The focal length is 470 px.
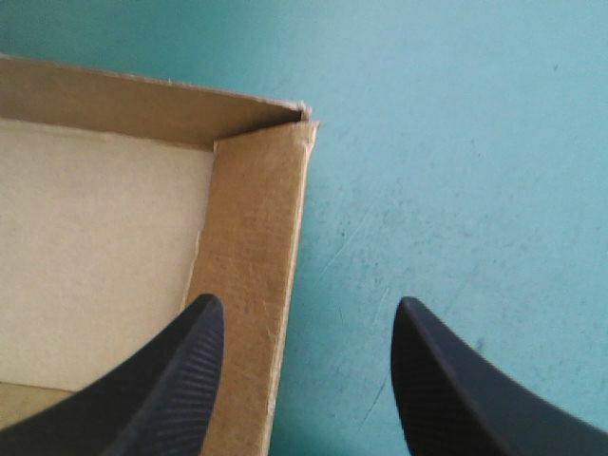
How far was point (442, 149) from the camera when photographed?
337 millimetres

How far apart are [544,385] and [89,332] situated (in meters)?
0.304

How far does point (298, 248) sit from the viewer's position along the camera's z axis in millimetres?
324

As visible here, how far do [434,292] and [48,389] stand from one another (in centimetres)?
26.1

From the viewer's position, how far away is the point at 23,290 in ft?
1.031

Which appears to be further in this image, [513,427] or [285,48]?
[285,48]

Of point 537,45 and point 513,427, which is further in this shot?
point 537,45

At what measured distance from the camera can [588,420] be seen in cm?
31.1

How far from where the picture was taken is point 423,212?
331 mm

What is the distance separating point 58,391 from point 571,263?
13.86 inches

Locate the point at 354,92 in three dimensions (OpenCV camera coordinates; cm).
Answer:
(3.8, -8.2, 34.2)

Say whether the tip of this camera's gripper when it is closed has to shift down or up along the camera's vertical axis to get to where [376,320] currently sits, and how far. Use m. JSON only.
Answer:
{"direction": "down", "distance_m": 0.046}

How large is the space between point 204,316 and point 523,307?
282mm

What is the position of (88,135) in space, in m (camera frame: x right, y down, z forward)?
(-0.149, -0.049, 0.329)

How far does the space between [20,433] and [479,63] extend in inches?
14.02

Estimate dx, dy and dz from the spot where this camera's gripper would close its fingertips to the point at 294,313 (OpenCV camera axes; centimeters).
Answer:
(-0.7, 4.1, 19.6)

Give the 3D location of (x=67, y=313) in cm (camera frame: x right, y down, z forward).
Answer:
(-15.6, 7.1, 31.4)

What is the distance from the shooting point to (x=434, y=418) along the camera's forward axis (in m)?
0.089

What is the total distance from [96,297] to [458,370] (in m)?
0.287

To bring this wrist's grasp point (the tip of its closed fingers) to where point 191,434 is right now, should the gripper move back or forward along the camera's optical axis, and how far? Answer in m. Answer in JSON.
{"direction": "back", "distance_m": 0.028}

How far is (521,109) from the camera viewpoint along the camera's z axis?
0.343m

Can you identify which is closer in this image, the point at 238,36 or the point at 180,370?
the point at 180,370

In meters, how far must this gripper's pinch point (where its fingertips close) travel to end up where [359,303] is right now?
0.205

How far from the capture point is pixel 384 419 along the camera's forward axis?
0.310m

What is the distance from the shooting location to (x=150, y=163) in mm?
330
